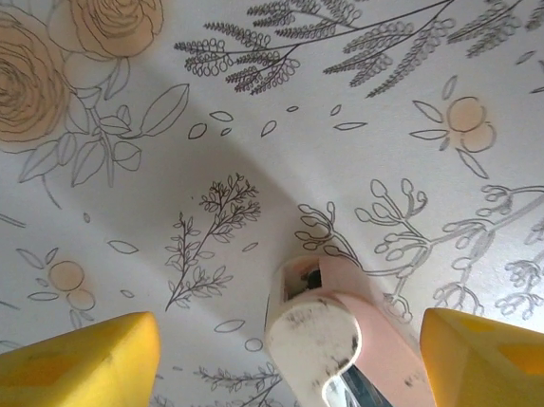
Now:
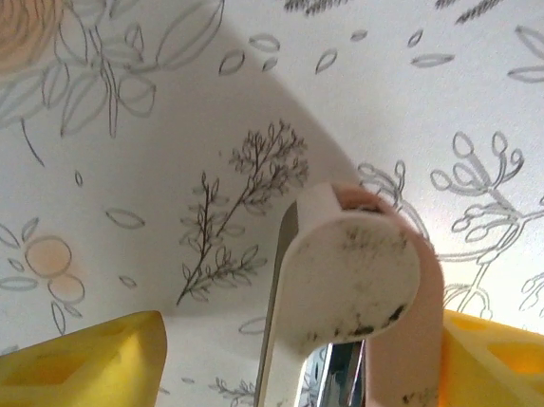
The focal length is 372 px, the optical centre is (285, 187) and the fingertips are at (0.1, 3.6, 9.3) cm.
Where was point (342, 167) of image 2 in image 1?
[286, 206]
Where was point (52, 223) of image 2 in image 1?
[68, 251]
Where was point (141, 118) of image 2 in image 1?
[132, 172]
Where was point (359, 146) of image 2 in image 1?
[298, 191]
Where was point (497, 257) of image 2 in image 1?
[413, 272]
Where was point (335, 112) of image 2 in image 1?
[279, 166]
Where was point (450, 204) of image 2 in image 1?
[372, 232]
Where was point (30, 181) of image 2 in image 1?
[51, 220]
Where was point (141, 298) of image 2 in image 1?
[138, 306]
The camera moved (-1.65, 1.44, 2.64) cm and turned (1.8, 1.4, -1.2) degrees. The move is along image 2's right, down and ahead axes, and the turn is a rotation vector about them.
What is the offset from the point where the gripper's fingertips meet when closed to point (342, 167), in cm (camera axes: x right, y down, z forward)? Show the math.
Match in image 1: (286, 206)
Lens distortion: small
Without the rotation = (286, 206) rotated by (-1.8, -1.4, 1.2) degrees = (276, 218)
Parallax in x = 276 - 342 = -66 px
Pixels from centre = 276 - 285 = -9 px
Depth = (focal length * move right - pixels from centre * move ahead) / parallax = (372 * (-1.65) - (-9) * 2.64) / (-66) = (-613.8 - (-23.76)) / (-66) = -590.04 / (-66) = 8.9 cm
Right of the camera = (x - centre x) * depth / focal length = (342 - 285) * 8.9 / 372 = 1.4 cm
Down from the camera = (y - centre y) * depth / focal length = (167 - 187) * 8.9 / 372 = -0.5 cm
From the fingertips = (right, down, depth) - fingertips = (1.4, -0.5, 8.9) - (0.1, 3.6, 9.3) = (1.3, -4.1, -0.4) cm
Would the fingertips close on that exact spot? no
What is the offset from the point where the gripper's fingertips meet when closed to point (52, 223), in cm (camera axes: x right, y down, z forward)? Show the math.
Match in image 1: (68, 251)
Lens distortion: small
Without the rotation = (68, 251) rotated by (-1.8, -1.4, 1.2) degrees = (53, 259)
Parallax in y = 259 - 223 = 36 px
Pixels from centre = 259 - 187 = 72 px
Depth = (focal length * move down - pixels from centre * move ahead) / parallax = (372 * 1.44 - 72 * 2.64) / 36 = (535.68 - 190.08) / 36 = 345.6 / 36 = 9.6 cm
Right of the camera = (x - centre x) * depth / focal length = (52 - 285) * 9.6 / 372 = -6.0 cm
Down from the camera = (y - centre y) * depth / focal length = (223 - 187) * 9.6 / 372 = 0.9 cm
From the fingertips = (right, down, depth) - fingertips = (-6.0, 0.9, 9.6) - (0.1, 3.6, 9.3) = (-6.1, -2.7, 0.3) cm
Would the fingertips close on that exact spot? no
